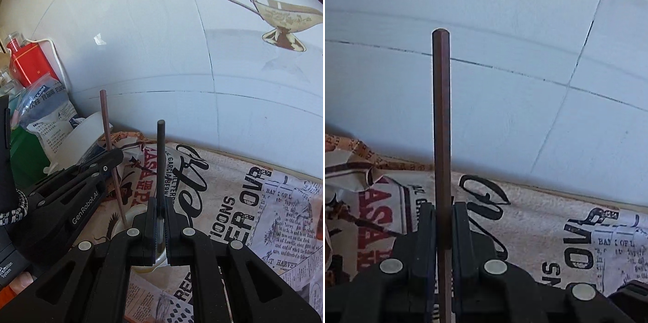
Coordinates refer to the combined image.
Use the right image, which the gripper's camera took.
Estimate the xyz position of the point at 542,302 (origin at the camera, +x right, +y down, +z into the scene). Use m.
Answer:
(0.016, 0.038, 0.069)

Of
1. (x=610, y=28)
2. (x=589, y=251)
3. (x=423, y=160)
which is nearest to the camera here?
(x=610, y=28)

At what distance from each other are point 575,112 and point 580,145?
41 millimetres

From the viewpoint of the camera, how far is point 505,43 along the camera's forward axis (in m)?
0.206

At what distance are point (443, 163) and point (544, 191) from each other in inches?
7.20

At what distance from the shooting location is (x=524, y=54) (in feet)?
0.696

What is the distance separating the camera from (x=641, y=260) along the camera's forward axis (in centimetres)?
32.7

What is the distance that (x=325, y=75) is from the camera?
22.7cm

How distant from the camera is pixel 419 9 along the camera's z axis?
188mm

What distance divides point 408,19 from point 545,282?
285 millimetres

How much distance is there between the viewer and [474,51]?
0.212 m

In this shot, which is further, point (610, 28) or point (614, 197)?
point (614, 197)

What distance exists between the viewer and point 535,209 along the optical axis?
0.287 m

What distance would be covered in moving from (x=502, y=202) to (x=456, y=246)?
19.0cm

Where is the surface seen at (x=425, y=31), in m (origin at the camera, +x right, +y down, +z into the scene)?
(-0.046, -0.101, 0.200)

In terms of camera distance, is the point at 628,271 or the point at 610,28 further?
the point at 628,271

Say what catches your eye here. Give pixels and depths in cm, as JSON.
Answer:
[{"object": "brown chopstick", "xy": [441, 120], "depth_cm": 11.4}]

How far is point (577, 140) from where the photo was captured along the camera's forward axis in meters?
0.269
